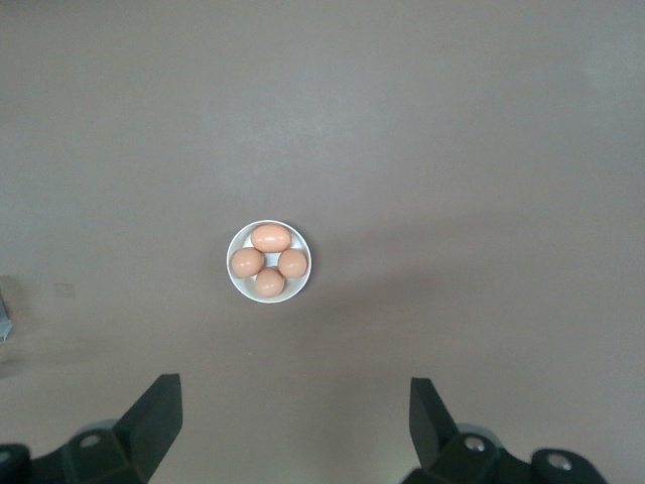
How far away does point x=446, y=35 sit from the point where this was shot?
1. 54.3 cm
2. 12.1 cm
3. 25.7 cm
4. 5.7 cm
1

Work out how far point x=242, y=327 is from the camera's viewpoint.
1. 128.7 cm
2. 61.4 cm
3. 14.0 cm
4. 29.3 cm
2

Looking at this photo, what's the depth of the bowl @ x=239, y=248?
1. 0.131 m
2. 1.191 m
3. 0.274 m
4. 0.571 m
4

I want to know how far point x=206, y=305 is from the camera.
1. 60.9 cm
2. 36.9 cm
1

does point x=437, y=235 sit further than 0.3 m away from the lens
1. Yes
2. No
1

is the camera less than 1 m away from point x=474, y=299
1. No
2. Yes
2

